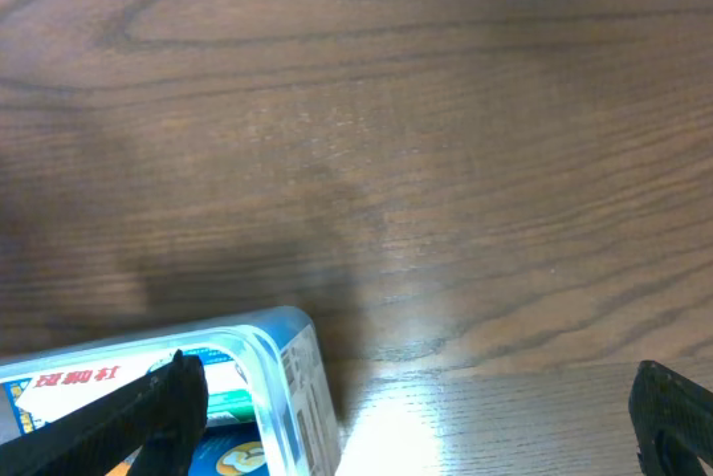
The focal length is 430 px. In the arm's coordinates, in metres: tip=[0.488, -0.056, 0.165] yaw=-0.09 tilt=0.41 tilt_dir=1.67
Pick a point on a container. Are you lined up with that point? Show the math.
Container: at (272, 431)
Spot straight below the gripper: (442, 285)
Gap right in the image ≈ -0.064 m
Gap up in the image ≈ -0.046 m
Image right, in the arm's axes = (cos(yaw), sin(yaw)) = (cos(-0.09), sin(-0.09)) = (0.996, -0.090)
Image up, in the arm's axes = (-sin(yaw), cos(yaw)) = (0.090, 0.996)
Move = gap right × image right + gap up × image up = -0.064 × (0.996, -0.090) + (-0.046) × (0.090, 0.996) = (-0.068, -0.040) m
Target = tip + move = (0.488, -0.056) + (-0.068, -0.040) = (0.420, -0.096) m
Length of the move = √((-0.068)² + (-0.040)²) = 0.079 m
Lined up (within 0.02 m)? 0.079 ≥ 0.02, so no
